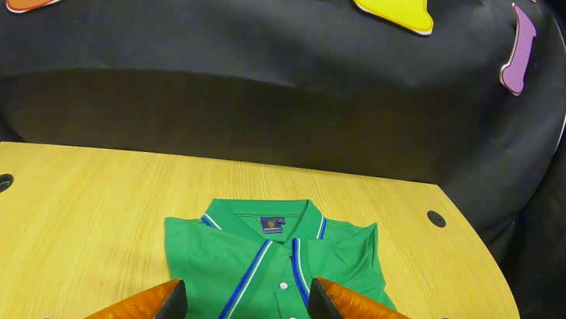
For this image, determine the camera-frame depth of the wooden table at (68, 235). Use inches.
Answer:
The wooden table at (68, 235) sits about 7.7 in away.
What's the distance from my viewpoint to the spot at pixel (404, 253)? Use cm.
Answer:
It's about 31.7 cm away.
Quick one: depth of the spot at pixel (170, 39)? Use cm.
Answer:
Approximately 26.2 cm.
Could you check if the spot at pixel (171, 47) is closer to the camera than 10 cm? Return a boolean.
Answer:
false
